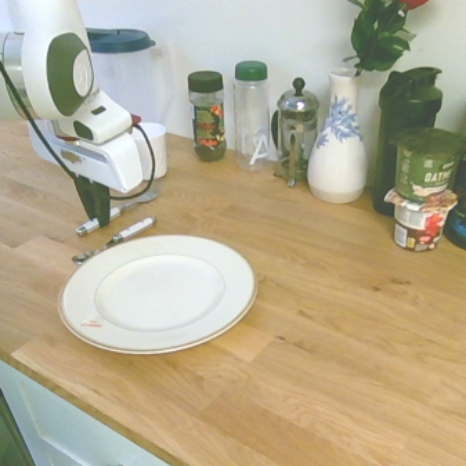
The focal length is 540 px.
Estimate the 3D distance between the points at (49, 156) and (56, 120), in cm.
12.1
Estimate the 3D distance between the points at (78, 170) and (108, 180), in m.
0.066
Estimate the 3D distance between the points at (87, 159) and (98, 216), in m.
0.111
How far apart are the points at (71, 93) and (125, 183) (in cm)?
15.5
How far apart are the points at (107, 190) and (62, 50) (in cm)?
25.6
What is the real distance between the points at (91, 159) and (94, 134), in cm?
6.7
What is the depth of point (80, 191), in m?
0.841
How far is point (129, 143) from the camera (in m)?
0.737
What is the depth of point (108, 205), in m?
0.851
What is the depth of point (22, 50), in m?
0.582
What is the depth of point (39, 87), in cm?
59.1
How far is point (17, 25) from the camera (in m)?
0.598
